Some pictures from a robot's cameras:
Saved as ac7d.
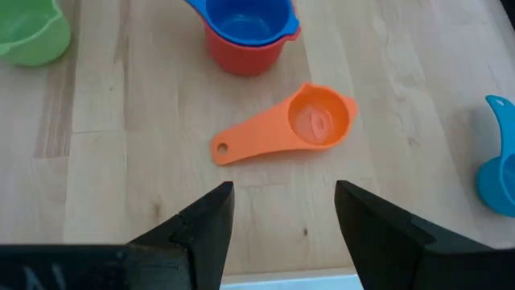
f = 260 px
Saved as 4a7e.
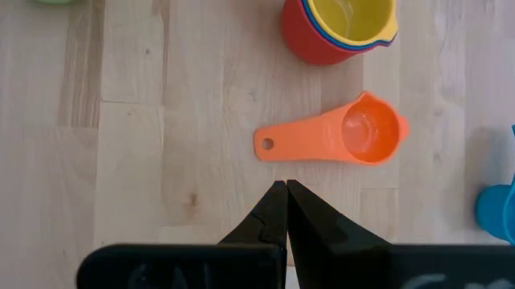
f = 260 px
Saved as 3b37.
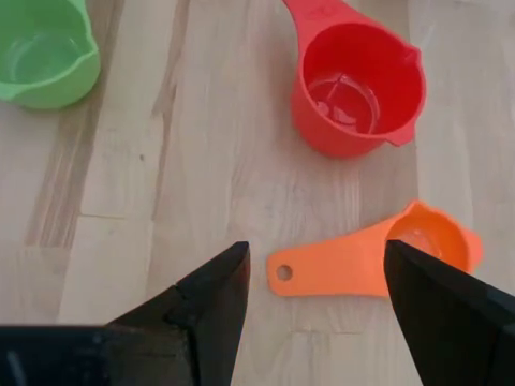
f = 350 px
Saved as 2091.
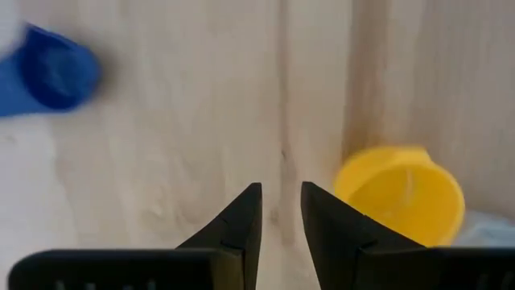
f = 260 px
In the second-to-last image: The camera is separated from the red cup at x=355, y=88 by 26.3 cm.
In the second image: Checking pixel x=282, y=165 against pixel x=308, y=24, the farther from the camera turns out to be pixel x=282, y=165.
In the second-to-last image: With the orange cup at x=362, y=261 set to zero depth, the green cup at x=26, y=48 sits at 3.3 cm.
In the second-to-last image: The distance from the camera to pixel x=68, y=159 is 23.5 cm.
